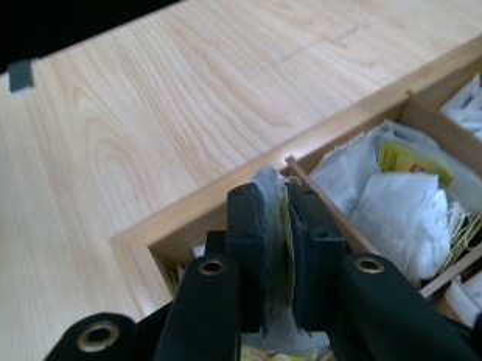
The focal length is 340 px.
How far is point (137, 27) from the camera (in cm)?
35.0
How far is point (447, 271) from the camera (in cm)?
11.6
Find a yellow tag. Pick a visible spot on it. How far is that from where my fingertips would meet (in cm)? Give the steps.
Where the fingertips would meet: pixel (267, 206), depth ~ 11.2 cm
Yellow tag: pixel (400, 159), depth ~ 15.2 cm
Ahead = object depth - fingertip depth = 15.2 - 11.2 = 4.0 cm
Right of the fingertips ~ 6.3 cm
Down from the fingertips ~ -1.9 cm
Distance = sqrt(ahead**2 + right**2 + down**2) = sqrt(4.0**2 + 6.3**2 + (-1.9)**2) = 7.7 cm
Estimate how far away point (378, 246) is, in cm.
13.6
